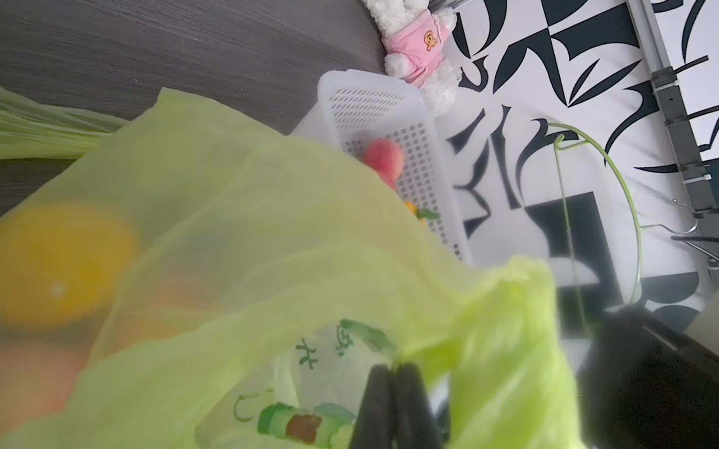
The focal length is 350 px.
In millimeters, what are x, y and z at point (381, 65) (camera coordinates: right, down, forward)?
(45, -293, 660)

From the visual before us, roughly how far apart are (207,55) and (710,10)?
777 mm

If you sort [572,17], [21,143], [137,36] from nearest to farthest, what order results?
[21,143] → [137,36] → [572,17]

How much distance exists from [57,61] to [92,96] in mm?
28

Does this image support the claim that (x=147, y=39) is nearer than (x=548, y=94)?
Yes

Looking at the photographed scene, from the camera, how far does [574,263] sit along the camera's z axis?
27.19 inches

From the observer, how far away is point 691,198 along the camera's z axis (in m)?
0.553

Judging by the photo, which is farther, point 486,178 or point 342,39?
point 486,178

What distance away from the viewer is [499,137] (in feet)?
2.460

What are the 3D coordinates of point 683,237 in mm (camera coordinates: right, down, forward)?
(571, 21, 575)

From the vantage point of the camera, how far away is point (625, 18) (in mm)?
588

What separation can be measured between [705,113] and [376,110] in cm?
55.9

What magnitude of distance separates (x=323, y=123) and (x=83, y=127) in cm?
17.8

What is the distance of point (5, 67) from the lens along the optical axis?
0.236 metres

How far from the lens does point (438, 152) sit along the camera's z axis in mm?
536

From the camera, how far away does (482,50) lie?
74.9 centimetres

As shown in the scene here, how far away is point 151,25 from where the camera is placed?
0.315 m

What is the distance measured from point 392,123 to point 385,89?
0.331ft

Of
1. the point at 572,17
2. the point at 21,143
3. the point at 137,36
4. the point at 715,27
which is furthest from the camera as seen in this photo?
the point at 572,17

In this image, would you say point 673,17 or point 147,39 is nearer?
point 147,39

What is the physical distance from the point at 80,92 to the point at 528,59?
2.463ft

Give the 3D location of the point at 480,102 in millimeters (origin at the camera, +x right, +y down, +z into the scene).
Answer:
(282, -264, 765)

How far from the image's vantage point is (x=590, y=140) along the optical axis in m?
0.642
